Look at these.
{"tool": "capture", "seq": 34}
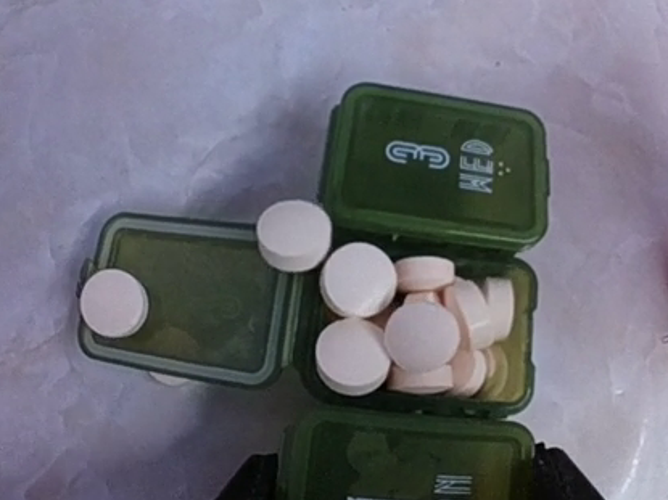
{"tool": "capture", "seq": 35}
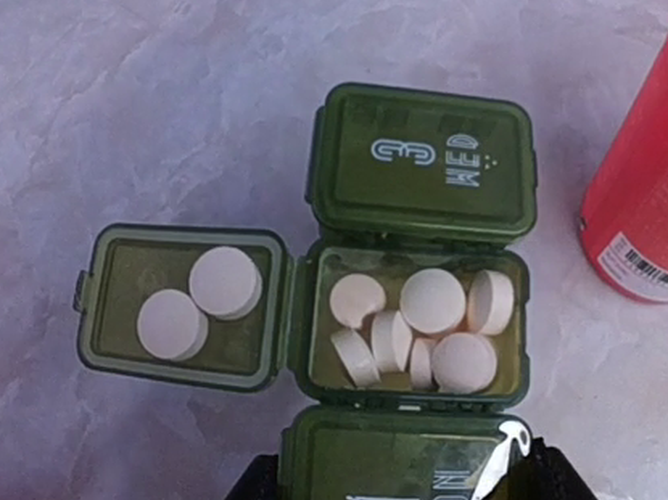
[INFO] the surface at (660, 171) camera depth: 0.11 m
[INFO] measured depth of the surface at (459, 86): 0.20 m
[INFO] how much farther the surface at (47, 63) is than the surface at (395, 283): 0.13 m
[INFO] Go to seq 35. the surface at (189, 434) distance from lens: 0.17 m
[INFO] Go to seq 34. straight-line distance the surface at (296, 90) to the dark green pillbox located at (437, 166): 0.05 m
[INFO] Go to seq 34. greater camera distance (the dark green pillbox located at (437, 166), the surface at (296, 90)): the surface at (296, 90)
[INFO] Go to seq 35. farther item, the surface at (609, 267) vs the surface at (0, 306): the surface at (0, 306)
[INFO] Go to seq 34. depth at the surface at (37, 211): 0.11 m
